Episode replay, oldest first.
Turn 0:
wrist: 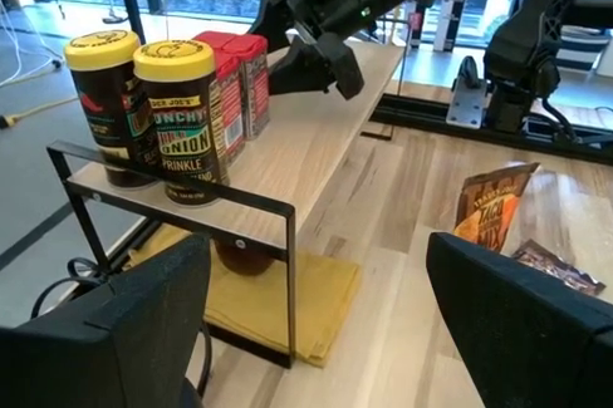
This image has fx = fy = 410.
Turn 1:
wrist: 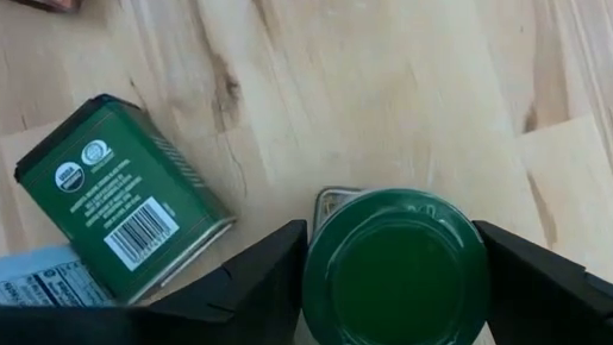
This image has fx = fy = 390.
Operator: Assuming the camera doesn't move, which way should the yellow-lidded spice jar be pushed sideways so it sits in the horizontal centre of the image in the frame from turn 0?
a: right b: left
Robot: a
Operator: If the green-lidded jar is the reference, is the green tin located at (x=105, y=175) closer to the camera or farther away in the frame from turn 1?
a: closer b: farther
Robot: b
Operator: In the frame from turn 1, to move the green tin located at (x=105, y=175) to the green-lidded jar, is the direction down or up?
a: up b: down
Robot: b
